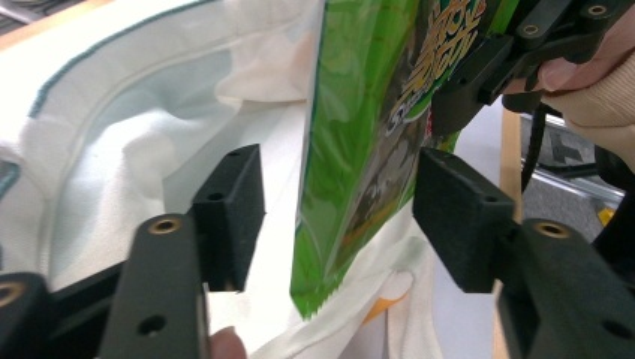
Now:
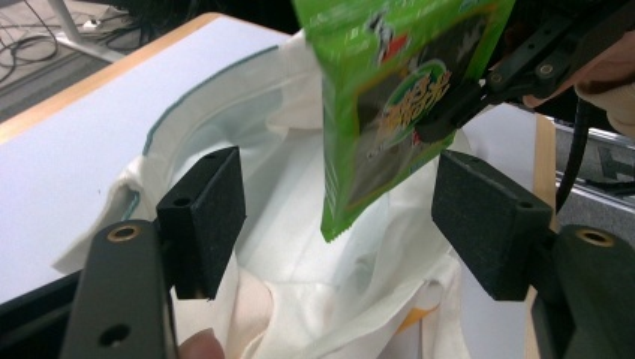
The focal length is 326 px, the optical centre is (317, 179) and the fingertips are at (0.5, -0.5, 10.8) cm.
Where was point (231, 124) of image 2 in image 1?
[168, 90]
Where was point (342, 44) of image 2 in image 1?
out of view
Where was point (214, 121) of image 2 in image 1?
[145, 84]
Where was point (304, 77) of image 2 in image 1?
[258, 37]
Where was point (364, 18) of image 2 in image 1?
out of view
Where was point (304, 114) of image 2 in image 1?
[260, 84]
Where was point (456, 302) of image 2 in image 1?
[427, 292]
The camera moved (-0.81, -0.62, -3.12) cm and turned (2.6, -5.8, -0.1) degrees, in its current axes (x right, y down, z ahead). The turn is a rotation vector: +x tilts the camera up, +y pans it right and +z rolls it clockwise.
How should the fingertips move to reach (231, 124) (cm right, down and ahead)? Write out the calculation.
In image 1: (168, 90)
Lens distortion: small
Without the rotation = (168, 90) rotated by (-2.6, 5.8, 0.1) degrees = (208, 109)
Shift in x = 208 - 231 = -23 px
Pixels from centre = 208 - 317 = -109 px
Depth = (focal length * move right - pixels from centre * move ahead) / shift = (326 * (-0.81) - (-109) * (-3.12)) / (-23) = (-264.06 - 340.08) / (-23) = -604.14 / (-23) = 26.3 cm
Right of the camera = (x - centre x) * depth / focal length = (231 - 317) * 26.3 / 326 = -6.9 cm
Down from the camera = (y - centre y) * depth / focal length = (124 - 179) * 26.3 / 326 = -4.4 cm
From the fingertips = (right, down, depth) - fingertips = (-6.9, -4.4, 26.3) - (0.5, -0.5, 10.8) = (-7.4, -3.9, 15.5) cm
Is that point where the fingertips would close? no
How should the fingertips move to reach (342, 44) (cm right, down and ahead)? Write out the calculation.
In image 1: out of view, so can't triangulate
Depth by eye ≈ 11.1 cm
Right of the camera = (x - centre x) * depth / focal length = (342 - 317) * 11.1 / 326 = 0.9 cm
Down from the camera = (y - centre y) * depth / focal length = (44 - 179) * 11.1 / 326 = -4.6 cm
From the fingertips = (right, down, depth) - fingertips = (0.9, -4.6, 11.1) - (0.5, -0.5, 10.8) = (0.4, -4.1, 0.3) cm
Is that point where the fingertips would close? no
